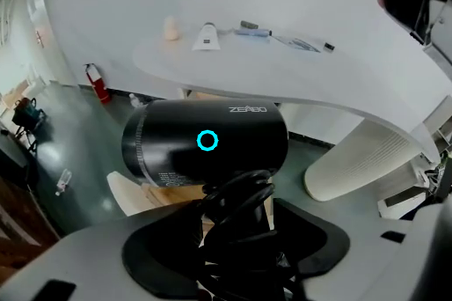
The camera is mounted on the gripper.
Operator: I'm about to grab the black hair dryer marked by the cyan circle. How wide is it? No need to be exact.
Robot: 0.07 meters.
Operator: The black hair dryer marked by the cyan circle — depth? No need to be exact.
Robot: 0.10 meters.
